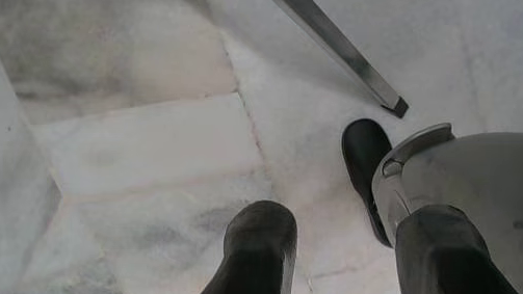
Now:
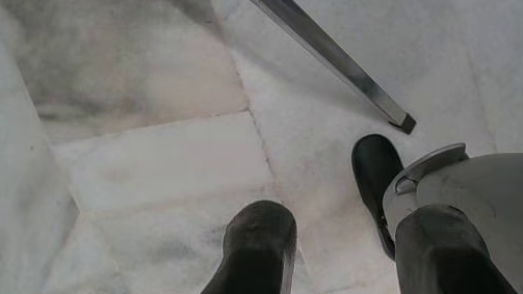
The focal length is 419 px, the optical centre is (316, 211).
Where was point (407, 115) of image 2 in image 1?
[399, 99]
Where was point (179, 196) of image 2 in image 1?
[166, 180]
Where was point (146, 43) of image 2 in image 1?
[130, 19]
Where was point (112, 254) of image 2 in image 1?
[97, 239]
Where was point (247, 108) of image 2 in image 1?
[237, 90]
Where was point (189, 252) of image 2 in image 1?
[177, 237]
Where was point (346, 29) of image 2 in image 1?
[339, 9]
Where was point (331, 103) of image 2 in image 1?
[322, 85]
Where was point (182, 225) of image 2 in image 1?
[169, 210]
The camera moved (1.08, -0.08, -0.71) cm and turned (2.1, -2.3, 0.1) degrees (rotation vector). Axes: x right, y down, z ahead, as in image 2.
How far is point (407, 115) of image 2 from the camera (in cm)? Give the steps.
Match in image 1: (399, 99)
Lens distortion: small
Corrected for the turn = (399, 99) rotated by (-2.1, 2.3, -0.1) degrees = (416, 114)
Parallax in x = 416 - 407 = 9 px, too small to triangulate
Estimated depth ≈ 54.9 cm
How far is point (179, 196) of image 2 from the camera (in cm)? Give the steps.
Match in image 1: (166, 180)
Lens distortion: small
Corrected for the turn = (166, 180) rotated by (-2.1, 2.3, -0.1) degrees = (185, 196)
Parallax in x = 185 - 179 = 6 px, too small to triangulate
Estimated depth ≈ 58.7 cm
